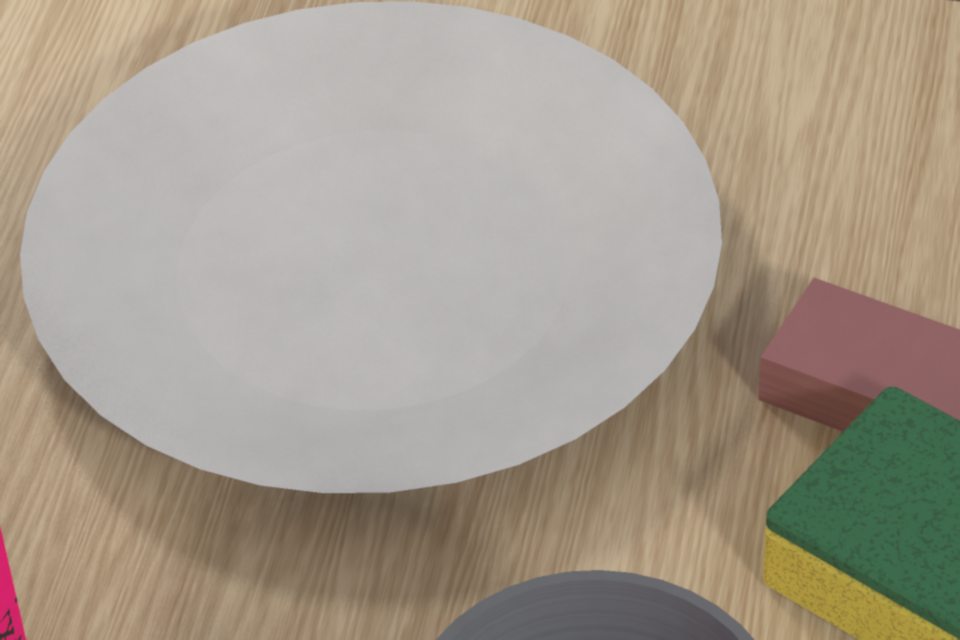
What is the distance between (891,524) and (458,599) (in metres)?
0.118

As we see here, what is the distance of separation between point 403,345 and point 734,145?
0.133m

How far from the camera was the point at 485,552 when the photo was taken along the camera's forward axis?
821 mm

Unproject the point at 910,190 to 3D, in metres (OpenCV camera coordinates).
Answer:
(0.131, -0.040, 0.914)

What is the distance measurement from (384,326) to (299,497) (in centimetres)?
6.6

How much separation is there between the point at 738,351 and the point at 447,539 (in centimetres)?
10.8

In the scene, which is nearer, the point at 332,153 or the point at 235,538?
the point at 235,538

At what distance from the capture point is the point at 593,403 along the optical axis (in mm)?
834

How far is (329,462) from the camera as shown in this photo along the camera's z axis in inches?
32.48

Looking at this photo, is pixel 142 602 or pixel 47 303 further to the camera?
pixel 47 303

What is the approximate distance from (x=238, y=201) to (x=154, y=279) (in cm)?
4.2

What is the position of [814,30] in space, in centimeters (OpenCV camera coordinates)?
(10.8, -9.3, 96.7)

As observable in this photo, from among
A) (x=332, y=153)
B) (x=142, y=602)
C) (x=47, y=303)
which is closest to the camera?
(x=142, y=602)

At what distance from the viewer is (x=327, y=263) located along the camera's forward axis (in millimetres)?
895

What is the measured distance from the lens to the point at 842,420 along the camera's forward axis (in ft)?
2.769

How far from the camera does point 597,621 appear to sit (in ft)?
2.343

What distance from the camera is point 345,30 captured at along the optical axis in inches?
37.37

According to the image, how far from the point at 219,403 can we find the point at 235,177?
99 mm

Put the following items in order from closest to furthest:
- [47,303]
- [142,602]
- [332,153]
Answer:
[142,602], [47,303], [332,153]

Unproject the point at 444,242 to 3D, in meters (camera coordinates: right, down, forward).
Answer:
(-0.011, -0.023, 0.899)

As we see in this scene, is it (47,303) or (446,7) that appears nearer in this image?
(47,303)

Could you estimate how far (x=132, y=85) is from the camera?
36.62 inches

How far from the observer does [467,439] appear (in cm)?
83.1
